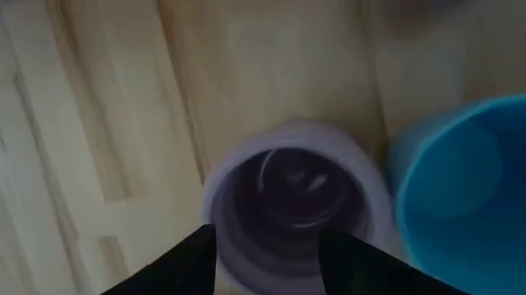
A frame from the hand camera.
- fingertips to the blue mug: 18 cm.
